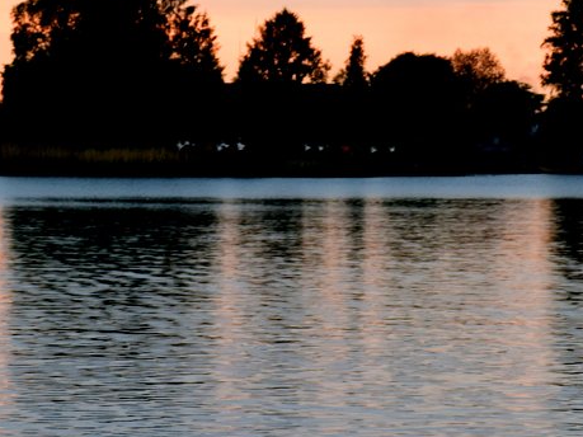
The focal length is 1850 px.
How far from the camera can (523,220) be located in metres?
76.7

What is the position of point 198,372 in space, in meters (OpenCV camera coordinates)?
(-1.22, 2.03, 24.38)

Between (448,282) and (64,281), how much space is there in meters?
8.53

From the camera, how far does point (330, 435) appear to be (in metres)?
18.9

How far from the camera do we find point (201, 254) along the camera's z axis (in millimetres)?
50170

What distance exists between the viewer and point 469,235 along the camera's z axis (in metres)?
63.6

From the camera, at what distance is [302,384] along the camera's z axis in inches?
915

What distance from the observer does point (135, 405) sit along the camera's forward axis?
2105cm

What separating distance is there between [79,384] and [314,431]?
15.4 feet

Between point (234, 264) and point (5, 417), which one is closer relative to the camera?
point (5, 417)

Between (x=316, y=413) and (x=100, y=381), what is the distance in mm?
3778

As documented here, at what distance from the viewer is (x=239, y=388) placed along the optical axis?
2281 centimetres

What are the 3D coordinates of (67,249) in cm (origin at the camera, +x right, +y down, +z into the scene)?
(-626, 87, 5199)

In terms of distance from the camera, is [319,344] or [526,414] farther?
[319,344]

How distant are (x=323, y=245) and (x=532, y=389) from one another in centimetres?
3333

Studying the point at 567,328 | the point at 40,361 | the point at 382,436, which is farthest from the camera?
the point at 567,328

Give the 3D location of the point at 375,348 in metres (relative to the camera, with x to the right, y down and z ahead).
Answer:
(1.25, 1.94, 27.53)

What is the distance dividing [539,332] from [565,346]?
221 cm

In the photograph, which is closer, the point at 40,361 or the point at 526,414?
the point at 526,414

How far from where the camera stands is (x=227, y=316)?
3268 cm

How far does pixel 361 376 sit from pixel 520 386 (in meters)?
2.21

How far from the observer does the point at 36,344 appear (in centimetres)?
2764

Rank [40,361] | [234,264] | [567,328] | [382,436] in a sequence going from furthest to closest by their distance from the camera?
[234,264]
[567,328]
[40,361]
[382,436]
